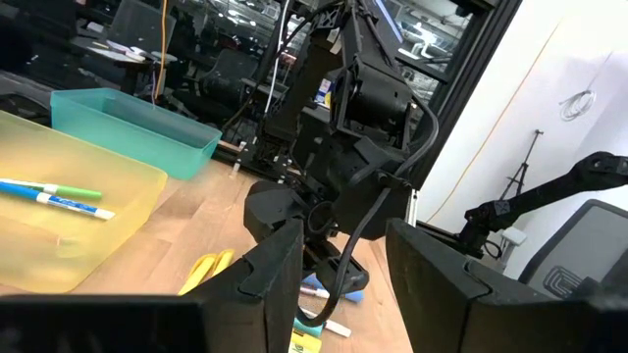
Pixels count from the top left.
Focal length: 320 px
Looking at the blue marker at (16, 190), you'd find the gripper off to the right in this shot.
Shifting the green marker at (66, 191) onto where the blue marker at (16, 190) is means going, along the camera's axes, 3 centimeters left, 0 centimeters up and 4 centimeters back.
